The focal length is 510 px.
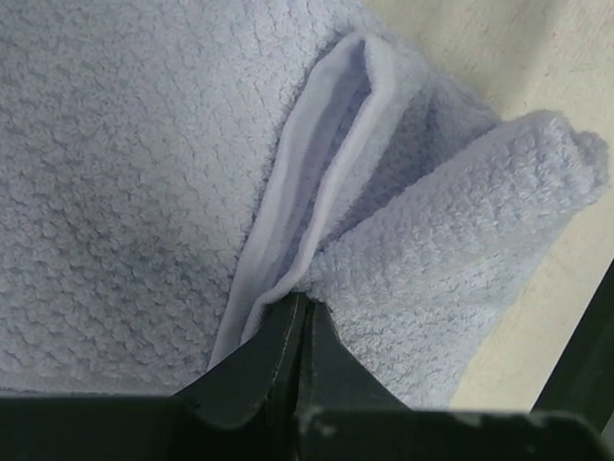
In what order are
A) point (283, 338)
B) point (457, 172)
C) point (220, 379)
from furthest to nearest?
1. point (457, 172)
2. point (283, 338)
3. point (220, 379)

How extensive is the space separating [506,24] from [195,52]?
0.385ft

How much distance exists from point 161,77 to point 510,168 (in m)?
0.082

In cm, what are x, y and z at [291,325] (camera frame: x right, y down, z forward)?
(-0.3, 2.2, 11.6)

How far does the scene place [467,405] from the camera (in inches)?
9.62

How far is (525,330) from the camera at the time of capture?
10.05 inches

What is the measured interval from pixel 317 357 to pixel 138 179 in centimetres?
5.9

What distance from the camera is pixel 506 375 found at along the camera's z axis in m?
0.259

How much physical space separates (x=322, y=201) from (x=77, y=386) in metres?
0.078

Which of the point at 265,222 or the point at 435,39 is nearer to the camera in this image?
the point at 265,222

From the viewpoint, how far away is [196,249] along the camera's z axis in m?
0.133

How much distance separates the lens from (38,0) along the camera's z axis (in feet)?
0.324

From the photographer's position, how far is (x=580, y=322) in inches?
11.48

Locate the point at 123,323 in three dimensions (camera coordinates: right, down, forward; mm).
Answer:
(-46, 24, 129)

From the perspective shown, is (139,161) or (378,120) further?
(378,120)

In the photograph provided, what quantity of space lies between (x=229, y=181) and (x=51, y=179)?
4.1 cm

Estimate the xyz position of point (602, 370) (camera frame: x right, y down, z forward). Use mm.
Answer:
(202, 96, 337)

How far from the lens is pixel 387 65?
0.442ft

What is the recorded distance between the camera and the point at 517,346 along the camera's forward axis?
0.255m

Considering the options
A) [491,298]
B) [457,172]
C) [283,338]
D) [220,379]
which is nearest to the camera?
[220,379]

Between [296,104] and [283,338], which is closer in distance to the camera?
[283,338]

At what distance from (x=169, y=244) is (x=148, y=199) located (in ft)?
0.043

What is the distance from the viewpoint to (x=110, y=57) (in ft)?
0.355
